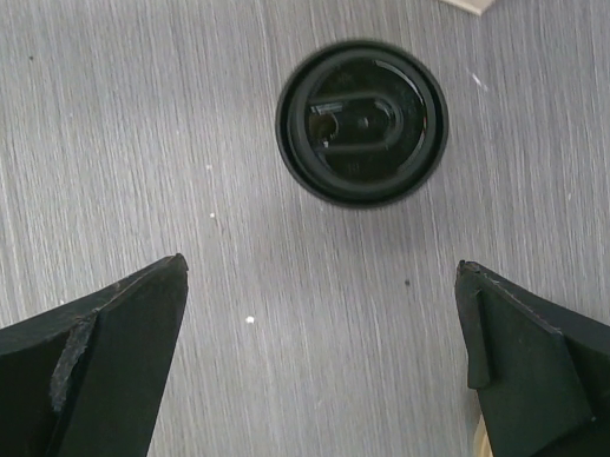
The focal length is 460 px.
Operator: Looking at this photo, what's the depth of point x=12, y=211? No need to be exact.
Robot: 34cm.
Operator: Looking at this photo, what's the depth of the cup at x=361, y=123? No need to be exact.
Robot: 23cm.
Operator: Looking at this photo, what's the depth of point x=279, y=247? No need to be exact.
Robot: 34cm.
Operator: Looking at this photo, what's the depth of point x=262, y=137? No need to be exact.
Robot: 33cm.
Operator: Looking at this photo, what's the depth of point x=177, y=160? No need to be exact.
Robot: 33cm.
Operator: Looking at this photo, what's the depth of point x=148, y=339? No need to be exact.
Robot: 12cm.
